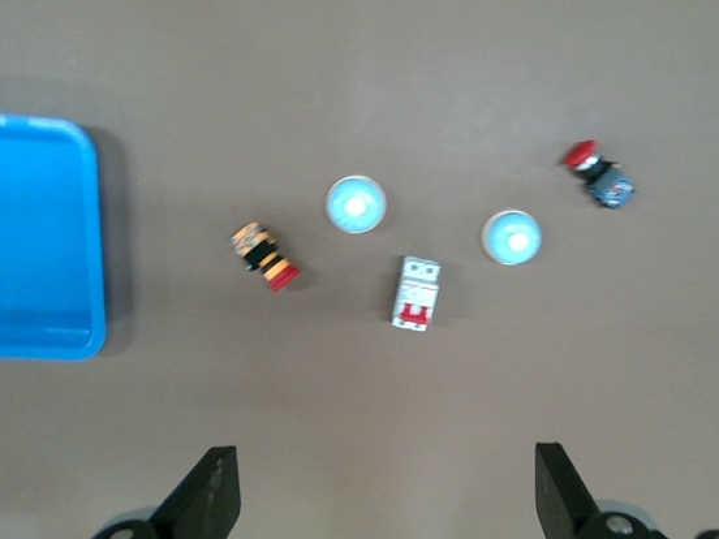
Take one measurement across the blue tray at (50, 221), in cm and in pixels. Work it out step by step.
Physical size: about 26.2 cm
Edges: (52, 119), (52, 358)
Size in pixels = 358 - 119 = 239 px
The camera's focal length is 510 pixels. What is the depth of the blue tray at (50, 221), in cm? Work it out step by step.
Distance = focal length * physical size / size in pixels = 510 * 26.2 / 239 = 55.9 cm
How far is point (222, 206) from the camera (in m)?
0.567
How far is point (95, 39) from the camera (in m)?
0.524
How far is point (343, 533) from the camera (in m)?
0.666
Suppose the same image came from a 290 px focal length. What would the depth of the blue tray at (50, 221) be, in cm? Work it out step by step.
Distance = focal length * physical size / size in pixels = 290 * 26.2 / 239 = 31.8 cm
